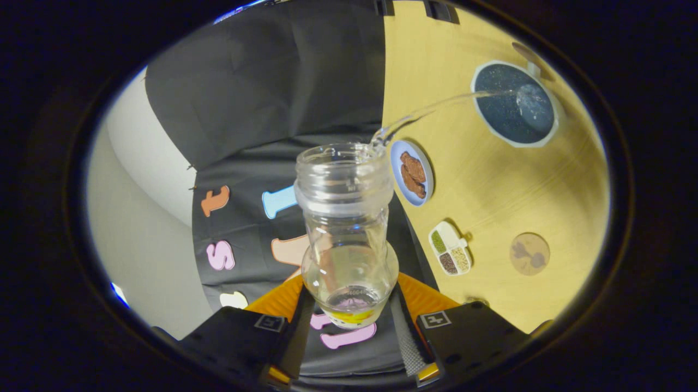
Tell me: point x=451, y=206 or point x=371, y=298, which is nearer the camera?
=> point x=371, y=298
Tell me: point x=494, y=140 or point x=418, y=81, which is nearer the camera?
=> point x=494, y=140
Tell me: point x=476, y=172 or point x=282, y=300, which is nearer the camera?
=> point x=282, y=300
